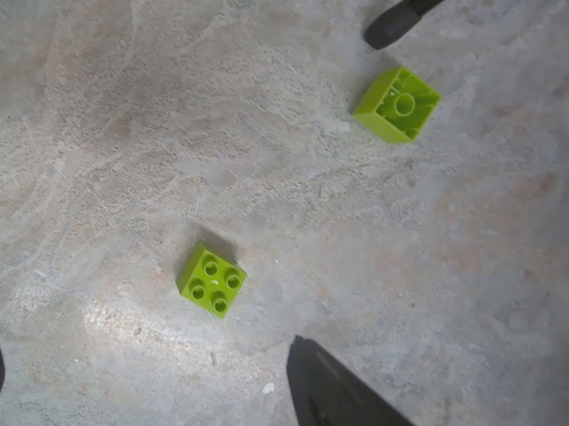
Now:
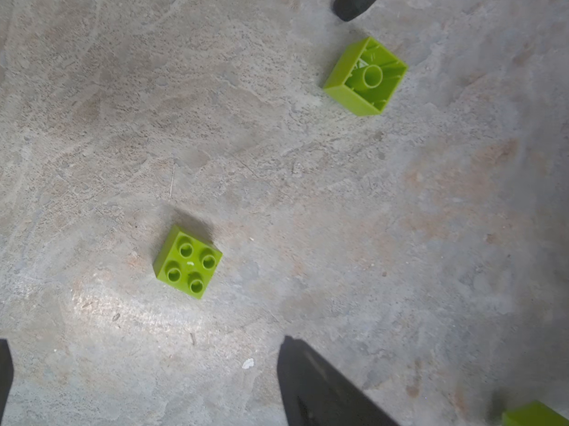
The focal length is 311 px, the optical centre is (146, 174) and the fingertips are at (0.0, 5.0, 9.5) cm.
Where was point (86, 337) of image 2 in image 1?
[106, 349]
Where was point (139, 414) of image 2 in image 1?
out of view
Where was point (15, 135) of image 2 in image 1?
[50, 148]
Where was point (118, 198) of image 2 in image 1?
[145, 213]
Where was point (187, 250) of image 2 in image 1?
[212, 269]
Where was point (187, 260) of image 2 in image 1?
[212, 279]
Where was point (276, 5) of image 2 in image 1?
[307, 32]
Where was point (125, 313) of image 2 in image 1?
[146, 328]
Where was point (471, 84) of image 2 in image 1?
[507, 115]
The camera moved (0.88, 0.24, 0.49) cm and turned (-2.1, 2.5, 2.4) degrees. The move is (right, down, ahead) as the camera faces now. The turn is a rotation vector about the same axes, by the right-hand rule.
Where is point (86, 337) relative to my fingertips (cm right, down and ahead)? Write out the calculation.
Same point in image 1: (106, 349)
Lens distortion: small
With the camera's turn undone = (106, 349) rotated by (2.1, -2.5, -2.4) degrees = (100, 337)
Shift in x = 100 − 86 = 14 px
Pixels from centre = 100 − 146 = -46 px
Depth = (focal length × move right − pixels from centre × move ahead) ÷ shift = (311 × 0.88 − (-46) × 0.49) ÷ 14 = (273.68 − (-22.54)) ÷ 14 = 296.22 ÷ 14 = 21.2 cm
Right of the camera ≈ -4.1 cm
Down from the camera ≈ 10.3 cm
Offset = (right, down, depth) − fingertips = (-4.1, 10.3, 21.2) − (0.0, 5.0, 9.5) = (-4.1, 5.3, 11.7) cm
If I closed now, would that point be between the fingertips? no
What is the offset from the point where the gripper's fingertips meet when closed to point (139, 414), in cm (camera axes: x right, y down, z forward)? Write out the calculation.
Same point in image 1: out of view, so can't triangulate
Depth ≈ 21.3 cm
Right of the camera ≈ -0.5 cm
Down from the camera ≈ 15.4 cm
Offset = (right, down, depth) − fingertips = (-0.5, 15.4, 21.3) − (0.0, 5.0, 9.5) = (-0.5, 10.4, 11.8) cm
If I closed now, would that point be between the fingertips? no
